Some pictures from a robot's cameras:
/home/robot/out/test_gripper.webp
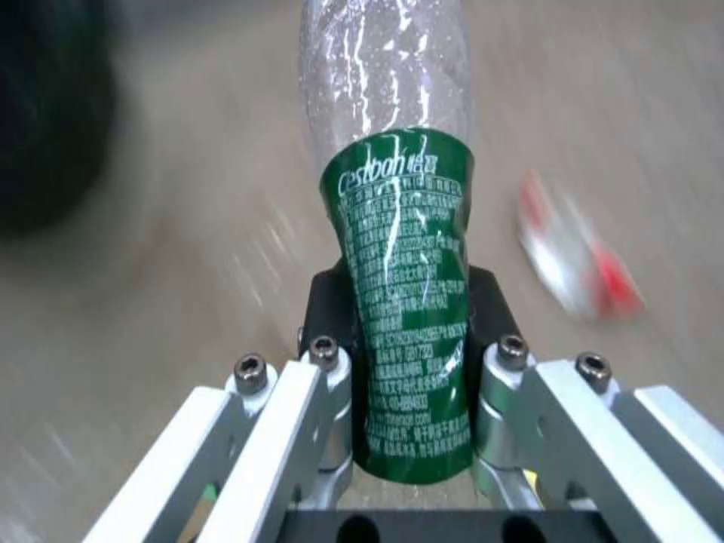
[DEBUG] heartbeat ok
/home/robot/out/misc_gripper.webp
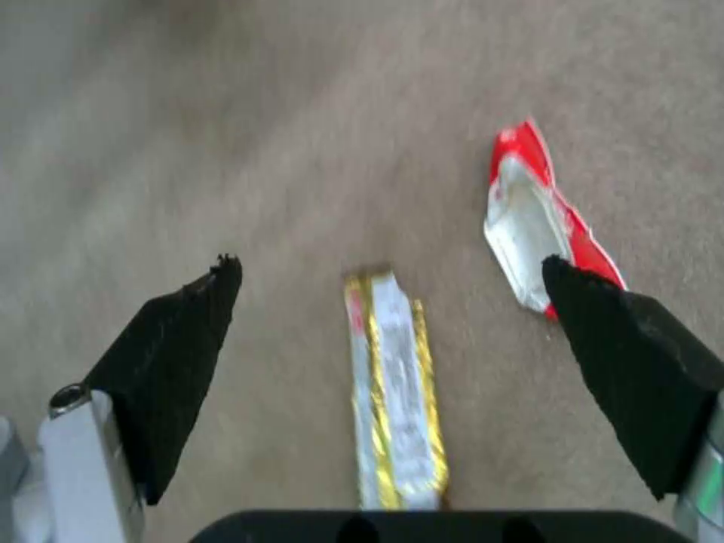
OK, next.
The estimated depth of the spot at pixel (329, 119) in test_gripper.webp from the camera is 109 millimeters.
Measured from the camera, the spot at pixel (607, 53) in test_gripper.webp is 662 millimeters away.
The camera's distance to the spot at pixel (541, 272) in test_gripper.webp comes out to 458 millimeters.
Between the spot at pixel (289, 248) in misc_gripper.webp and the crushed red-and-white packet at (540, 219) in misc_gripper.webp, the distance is 245 millimeters.
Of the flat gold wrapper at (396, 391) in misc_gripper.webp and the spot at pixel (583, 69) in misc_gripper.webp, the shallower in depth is the flat gold wrapper at (396, 391) in misc_gripper.webp.
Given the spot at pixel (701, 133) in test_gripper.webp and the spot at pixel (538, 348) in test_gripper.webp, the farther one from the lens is the spot at pixel (701, 133) in test_gripper.webp.
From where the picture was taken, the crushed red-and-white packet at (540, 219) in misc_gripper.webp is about 323 millimeters away.
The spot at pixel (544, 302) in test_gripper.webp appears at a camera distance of 440 millimeters.
